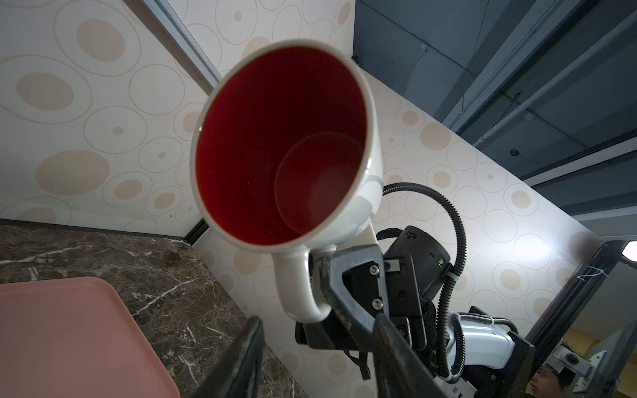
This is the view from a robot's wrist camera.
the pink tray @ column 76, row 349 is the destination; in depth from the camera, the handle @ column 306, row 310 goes farther
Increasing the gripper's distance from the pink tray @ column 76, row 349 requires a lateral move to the right.
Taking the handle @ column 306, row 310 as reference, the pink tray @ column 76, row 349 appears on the left side in the photo.
